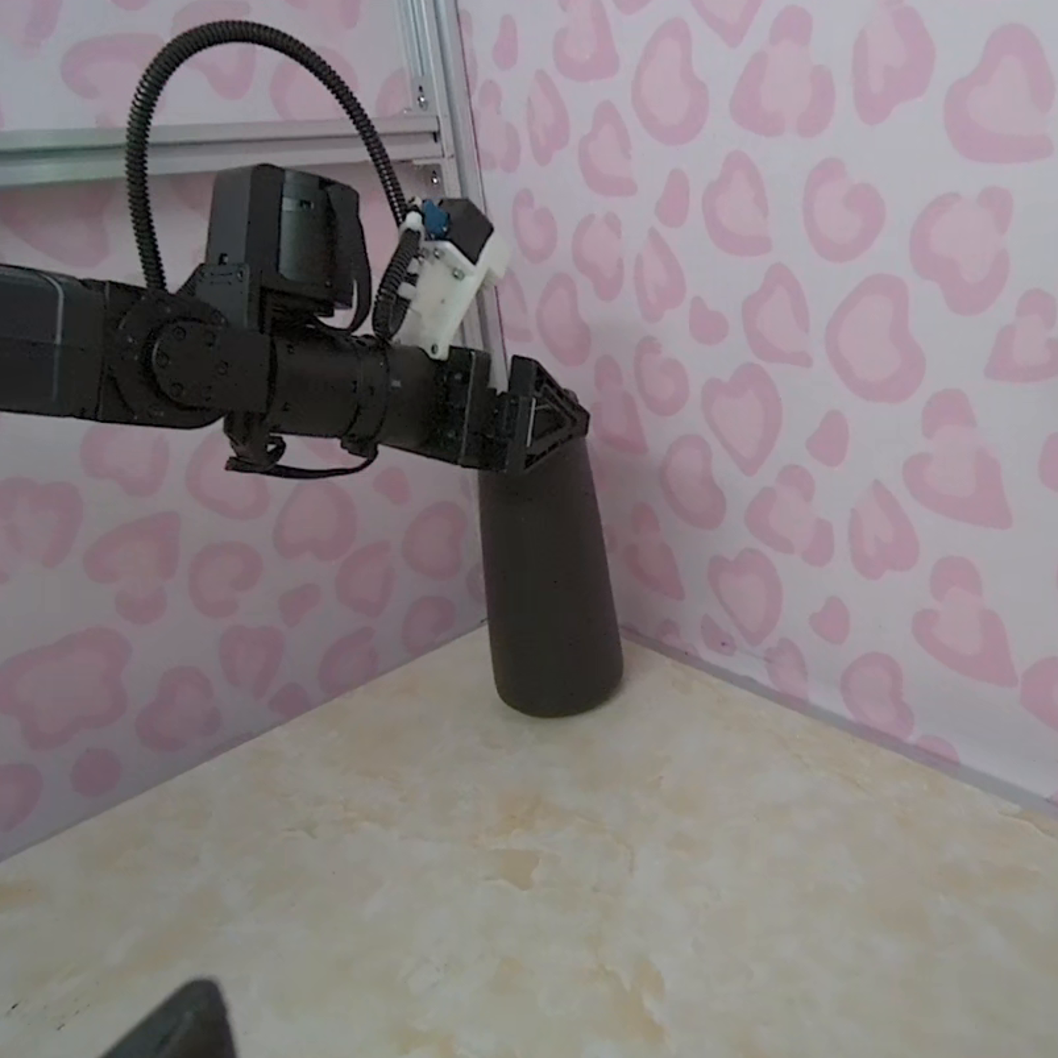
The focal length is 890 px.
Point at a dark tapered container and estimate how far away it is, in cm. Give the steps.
Location: (554, 625)
Edge pixels: (487, 590), (608, 569)
Size in pixels = √((608 - 487)² + (590 - 569)²) = 123 px
True size ≈ 8.6 cm
Distance from the camera = focal length × true size / size in pixels = 890 × 8.6 / 123 = 62.2 cm
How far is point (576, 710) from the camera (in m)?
0.645
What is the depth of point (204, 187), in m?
0.650
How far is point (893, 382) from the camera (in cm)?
54.3
